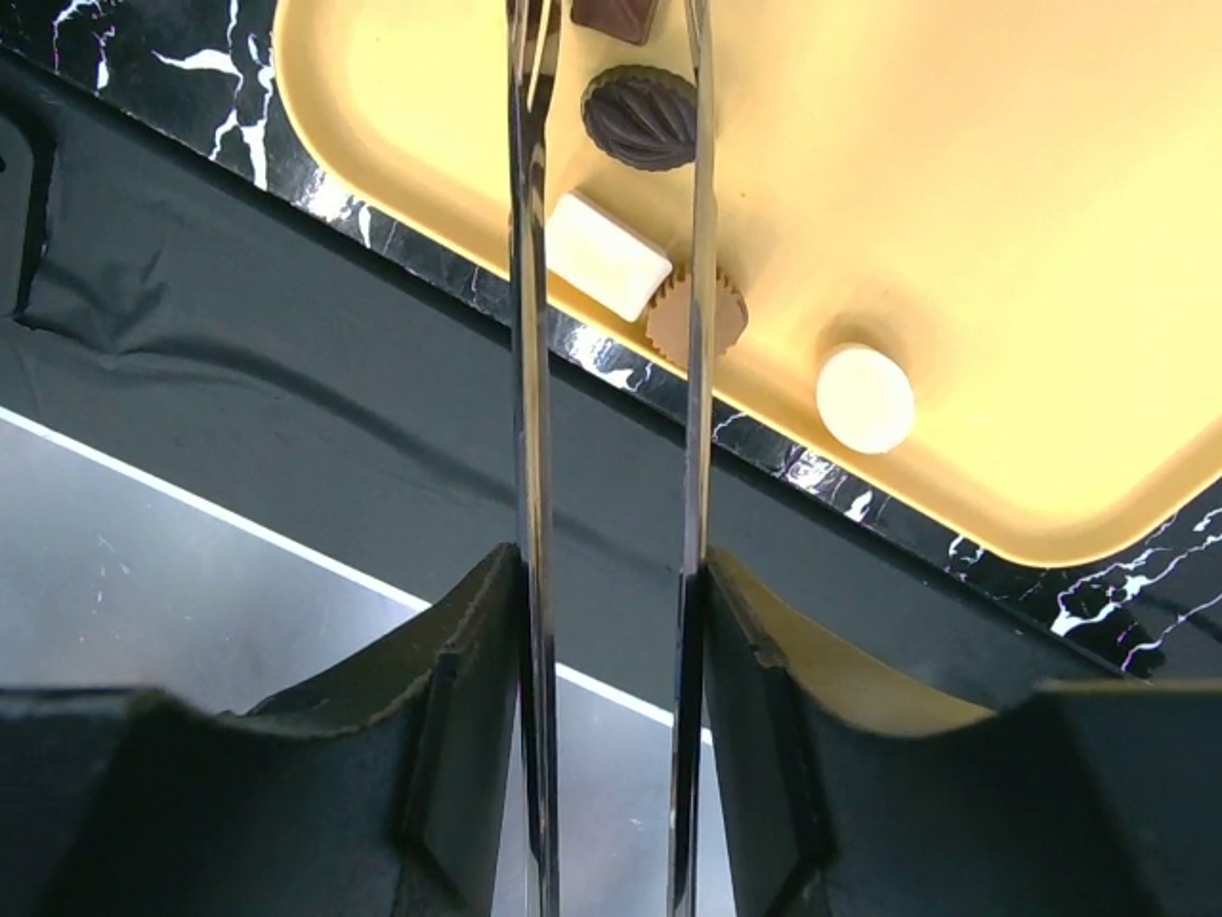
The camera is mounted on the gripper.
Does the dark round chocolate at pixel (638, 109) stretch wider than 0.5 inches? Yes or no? yes
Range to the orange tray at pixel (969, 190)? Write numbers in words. eight inches
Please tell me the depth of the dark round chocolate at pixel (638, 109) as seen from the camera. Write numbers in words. eight inches
